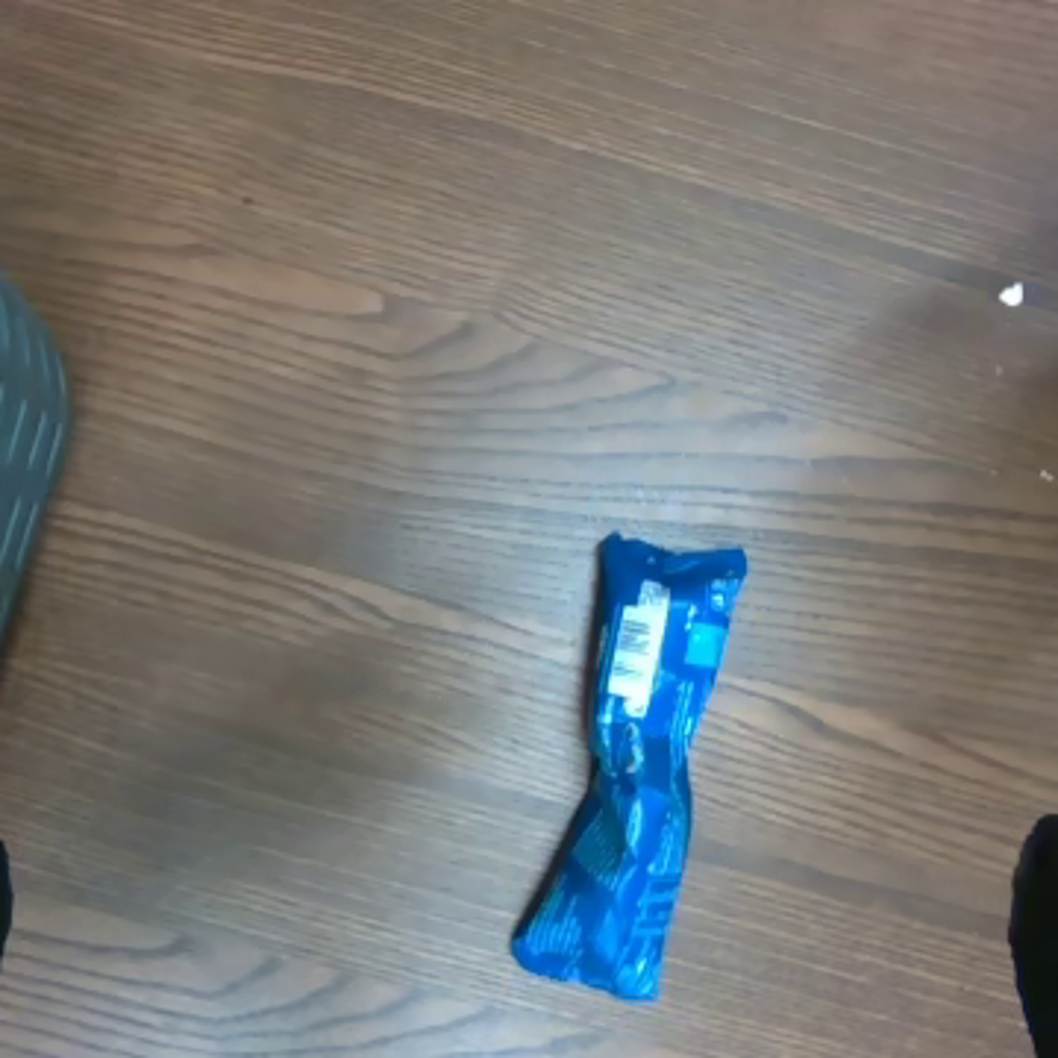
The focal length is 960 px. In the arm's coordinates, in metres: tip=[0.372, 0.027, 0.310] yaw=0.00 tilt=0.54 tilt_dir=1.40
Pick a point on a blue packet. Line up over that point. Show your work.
Blue packet: at (595, 927)
Spot straight below the gripper: (419, 662)
Error right in the picture: about 0.071 m
Error up in the picture: about -0.104 m
Picture right, in the arm's axes = (cos(yaw), sin(yaw)) = (cos(0.00), sin(0.00)) = (1.000, 0.000)
Picture up, in the arm's axes = (-sin(yaw), cos(yaw)) = (0.000, 1.000)
Move = error right * picture right + error up * picture up = 0.071 * (1.000, 0.000) + (-0.104) * (0.000, 1.000) = (0.071, -0.104) m
New position = tip + move = (0.372, 0.027) + (0.071, -0.104) = (0.443, -0.077) m
Length of the move = sqrt(0.071^2 + (-0.104)^2) = 0.126 m
Lined up before moving (within 0.02 m)? 0.126 >= 0.02, so no
